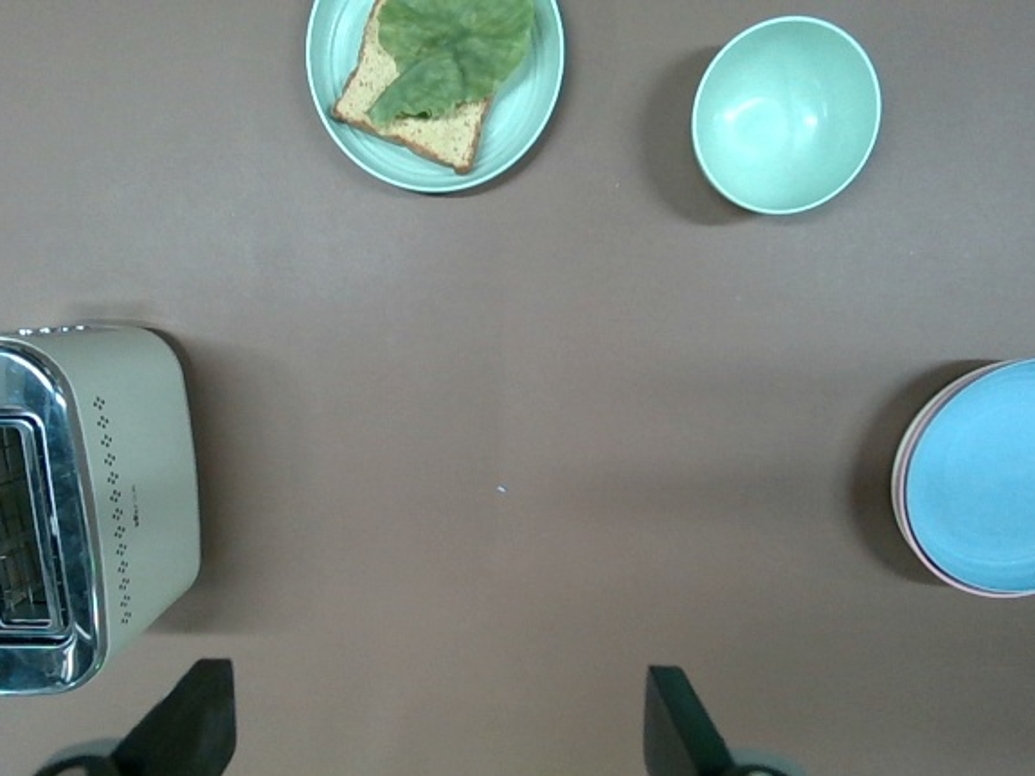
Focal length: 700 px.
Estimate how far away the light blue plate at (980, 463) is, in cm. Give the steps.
Real size ≈ 17.9 cm
Opposite edges: (979, 375), (979, 591)
Size in pixels = 591 - 375 = 216 px
Distance = focal length · real size / size in pixels = 700 · 17.9 / 216 = 58.0 cm
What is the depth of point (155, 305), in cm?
60.0
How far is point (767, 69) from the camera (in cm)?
52.3
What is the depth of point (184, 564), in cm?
59.5
